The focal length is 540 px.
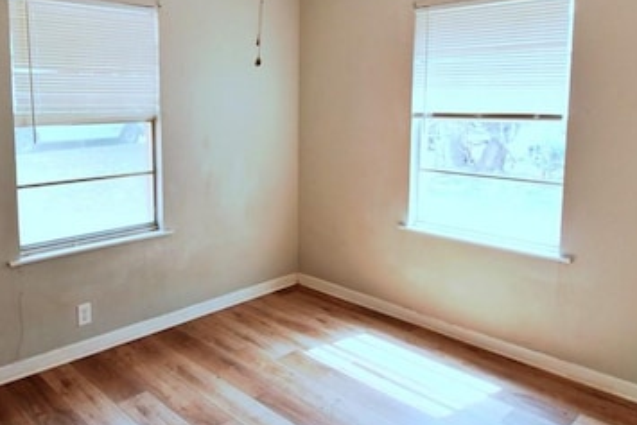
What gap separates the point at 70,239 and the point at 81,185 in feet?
1.04

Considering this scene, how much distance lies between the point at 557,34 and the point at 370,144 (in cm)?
131

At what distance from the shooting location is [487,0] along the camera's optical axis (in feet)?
10.2

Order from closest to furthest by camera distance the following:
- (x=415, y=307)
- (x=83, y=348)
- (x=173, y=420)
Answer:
(x=173, y=420)
(x=83, y=348)
(x=415, y=307)

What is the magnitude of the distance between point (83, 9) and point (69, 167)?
0.89 metres

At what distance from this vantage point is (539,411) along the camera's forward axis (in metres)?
2.90

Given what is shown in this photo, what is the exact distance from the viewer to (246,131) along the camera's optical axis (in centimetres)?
381

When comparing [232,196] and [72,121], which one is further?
[232,196]

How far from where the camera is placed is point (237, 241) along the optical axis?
3.93 m

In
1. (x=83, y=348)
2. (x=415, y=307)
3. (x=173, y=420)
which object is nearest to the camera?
(x=173, y=420)

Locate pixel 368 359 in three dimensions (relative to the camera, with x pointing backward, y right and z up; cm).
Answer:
(-329, 27, -83)

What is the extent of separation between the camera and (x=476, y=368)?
3.26 m

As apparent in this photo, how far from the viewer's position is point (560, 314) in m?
3.20

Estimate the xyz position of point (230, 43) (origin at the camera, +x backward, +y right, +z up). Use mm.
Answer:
(-3558, -606, 1158)

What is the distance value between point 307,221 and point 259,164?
650mm

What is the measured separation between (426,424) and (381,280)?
1.32 m

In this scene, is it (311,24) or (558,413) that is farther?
(311,24)

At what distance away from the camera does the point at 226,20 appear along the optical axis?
351 cm

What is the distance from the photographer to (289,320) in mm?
3783

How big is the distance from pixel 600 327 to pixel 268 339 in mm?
1808

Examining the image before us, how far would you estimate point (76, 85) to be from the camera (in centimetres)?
280

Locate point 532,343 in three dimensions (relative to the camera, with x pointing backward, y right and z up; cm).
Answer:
(-334, 117, -72)

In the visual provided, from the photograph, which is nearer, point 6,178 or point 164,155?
point 6,178
